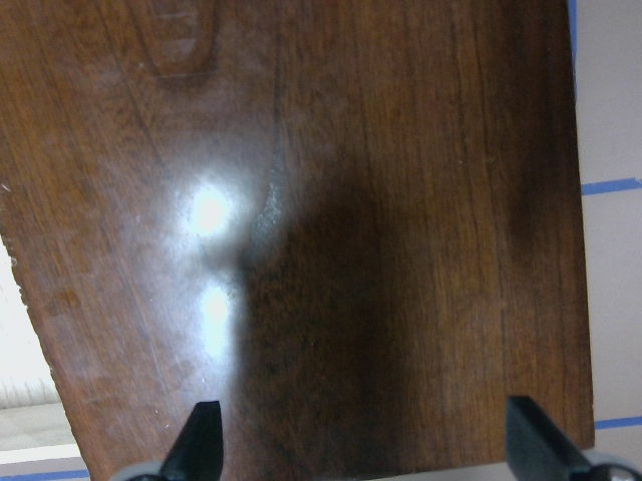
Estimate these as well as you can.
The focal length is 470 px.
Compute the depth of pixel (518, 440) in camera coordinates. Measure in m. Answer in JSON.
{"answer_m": 0.136}
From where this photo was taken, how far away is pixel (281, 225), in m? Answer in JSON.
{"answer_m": 0.206}
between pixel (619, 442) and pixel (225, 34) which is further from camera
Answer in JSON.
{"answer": "pixel (619, 442)"}
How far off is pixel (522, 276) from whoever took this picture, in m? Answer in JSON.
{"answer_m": 0.210}
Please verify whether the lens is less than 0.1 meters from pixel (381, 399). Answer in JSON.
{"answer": false}
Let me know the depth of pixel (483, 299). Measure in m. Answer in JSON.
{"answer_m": 0.214}
